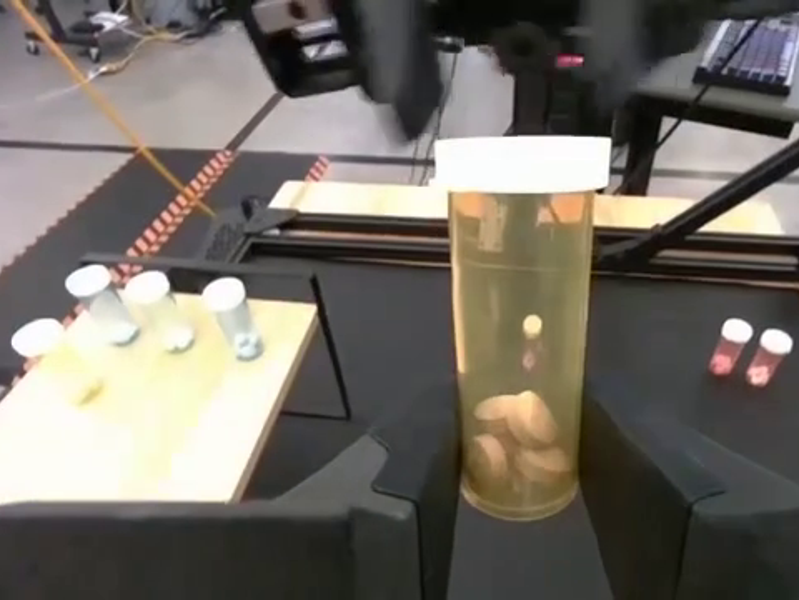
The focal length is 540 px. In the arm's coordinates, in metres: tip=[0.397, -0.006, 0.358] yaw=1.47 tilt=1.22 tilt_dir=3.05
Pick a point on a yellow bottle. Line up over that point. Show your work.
Yellow bottle: at (523, 334)
Where the gripper would land: (518, 399)
Offset right in the image ≈ 0.000 m
Offset up in the image ≈ -0.008 m, ignoring height (the point only appears above the landing spot because of the viewpoint)
Image right, in the arm's axes = (cos(yaw), sin(yaw)) = (cos(1.47), sin(1.47)) = (0.101, 0.995)
Image up, in the arm's axes = (-sin(yaw), cos(yaw)) = (-0.995, 0.101)
Move = offset right × image right + offset up × image up = 0.000 × (0.101, 0.995) + (-0.008) × (-0.995, 0.101) = (0.008, -0.001) m
New position = tip + move = (0.397, -0.006) + (0.008, -0.001) = (0.405, -0.007) m
Length of the move = √(0.008² + (-0.001)²) = 0.008 m
Lined up to begin with (within 0.02 m)? 0.008 < 0.02, so yes
